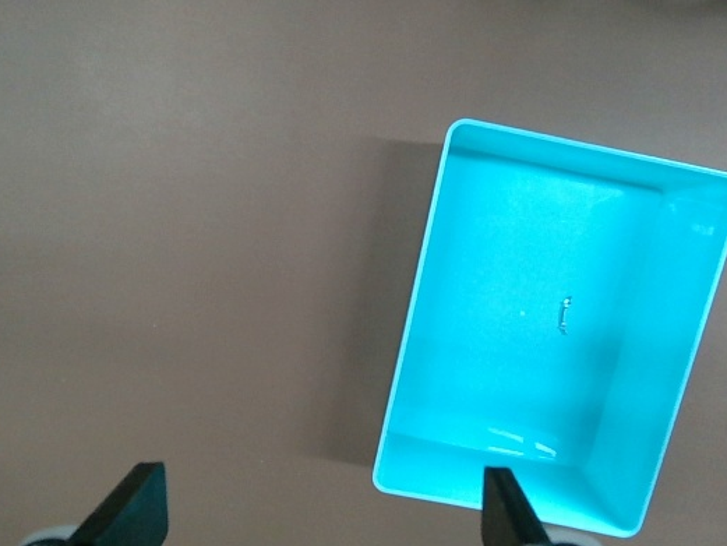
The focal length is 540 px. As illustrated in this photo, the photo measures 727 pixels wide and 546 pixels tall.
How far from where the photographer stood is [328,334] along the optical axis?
0.552 meters

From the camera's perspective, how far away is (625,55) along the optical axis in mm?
509

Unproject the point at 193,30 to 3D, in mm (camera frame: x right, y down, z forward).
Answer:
(-162, -231, 515)

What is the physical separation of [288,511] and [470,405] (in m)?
0.229

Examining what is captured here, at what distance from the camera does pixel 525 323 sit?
54.6 cm

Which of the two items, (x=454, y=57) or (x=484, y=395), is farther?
(x=484, y=395)

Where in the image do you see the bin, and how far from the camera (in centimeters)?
(529, 365), 55.2 centimeters

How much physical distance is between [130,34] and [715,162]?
1.894 feet

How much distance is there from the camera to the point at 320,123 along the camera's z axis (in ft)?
1.719

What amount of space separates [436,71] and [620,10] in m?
0.180

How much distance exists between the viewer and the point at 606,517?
492 millimetres

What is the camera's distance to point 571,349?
54.9 cm

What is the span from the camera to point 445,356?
55.3cm

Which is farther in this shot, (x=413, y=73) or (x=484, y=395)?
(x=484, y=395)

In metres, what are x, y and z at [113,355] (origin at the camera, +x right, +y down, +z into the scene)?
(-0.261, 0.086, 0.560)

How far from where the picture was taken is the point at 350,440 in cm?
56.7

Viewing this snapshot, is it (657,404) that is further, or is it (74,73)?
(74,73)

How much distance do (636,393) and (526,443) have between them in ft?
0.404
